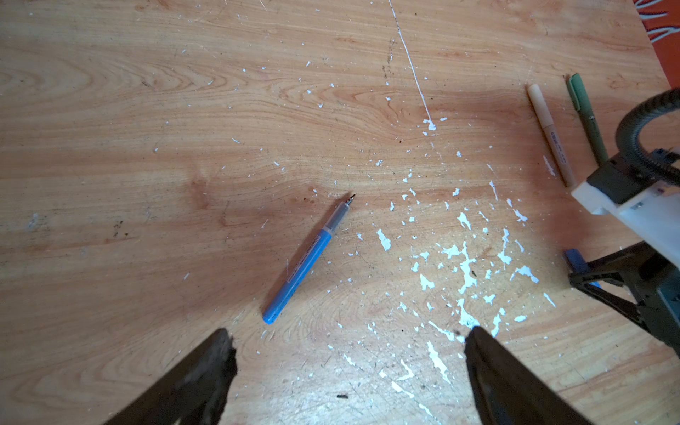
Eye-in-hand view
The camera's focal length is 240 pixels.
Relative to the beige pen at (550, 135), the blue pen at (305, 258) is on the left in the image.
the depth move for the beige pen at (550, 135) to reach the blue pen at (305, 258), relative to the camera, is closer
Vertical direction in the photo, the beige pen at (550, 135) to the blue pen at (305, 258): down.
